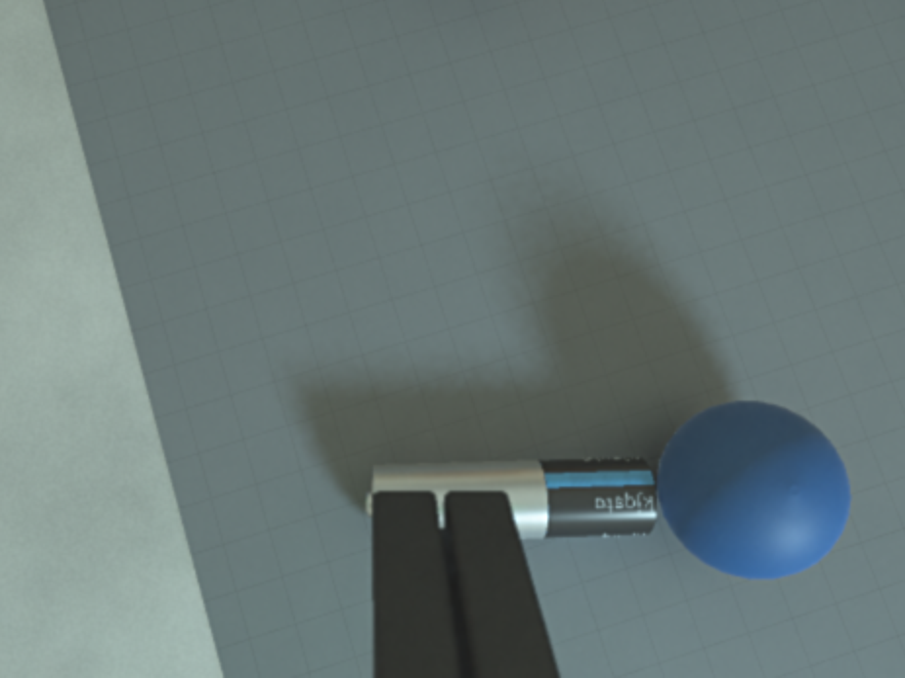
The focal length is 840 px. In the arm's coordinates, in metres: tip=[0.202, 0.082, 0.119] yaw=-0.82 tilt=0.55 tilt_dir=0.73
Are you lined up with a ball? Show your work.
Ball: pixel (753, 489)
Where the gripper would land: (405, 500)
Offset right in the picture ≈ 0.071 m
Offset up in the picture ≈ 0.004 m
Picture right, in the arm's axes = (cos(yaw), sin(yaw)) = (cos(-0.82), sin(-0.82)) = (0.682, -0.731)
Picture up, in the arm's axes = (-sin(yaw), cos(yaw)) = (0.731, 0.682)
Move = offset right × picture right + offset up × picture up = 0.071 × (0.682, -0.731) + 0.004 × (0.731, 0.682) = (0.051, -0.049) m
New position = tip + move = (0.202, 0.082) + (0.051, -0.049) = (0.253, 0.033) m
Length of the move = √(0.051² + (-0.049)²) = 0.071 m
Lined up (within 0.02 m)? 0.071 ≥ 0.02, so no
